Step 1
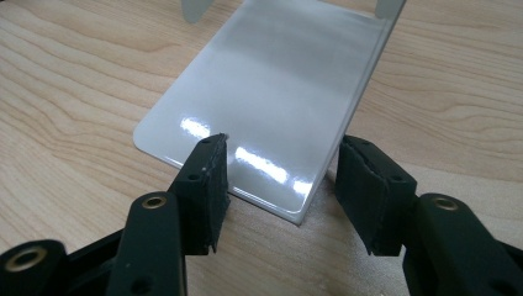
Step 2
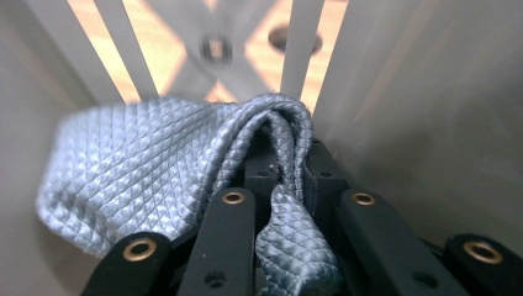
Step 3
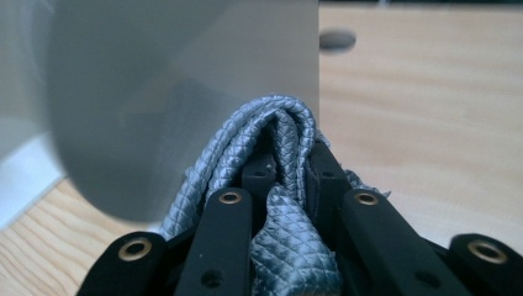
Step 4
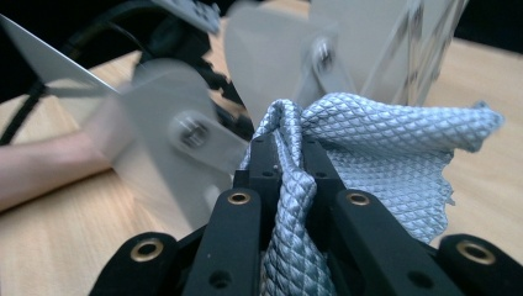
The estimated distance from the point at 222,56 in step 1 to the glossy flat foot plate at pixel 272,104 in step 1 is 43 millimetres.
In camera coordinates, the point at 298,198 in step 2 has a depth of 93 millimetres.
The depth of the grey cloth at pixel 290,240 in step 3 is 69 millimetres.
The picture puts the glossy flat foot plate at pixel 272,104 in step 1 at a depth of 131 millimetres.
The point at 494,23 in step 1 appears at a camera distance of 159 millimetres.
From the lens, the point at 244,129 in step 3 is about 93 millimetres away.
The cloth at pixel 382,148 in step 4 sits 108 millimetres from the camera.
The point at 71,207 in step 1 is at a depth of 107 millimetres.
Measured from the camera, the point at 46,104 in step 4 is 392 millimetres away.
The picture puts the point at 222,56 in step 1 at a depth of 148 millimetres.
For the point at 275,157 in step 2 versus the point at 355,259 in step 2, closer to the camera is the point at 355,259 in step 2.
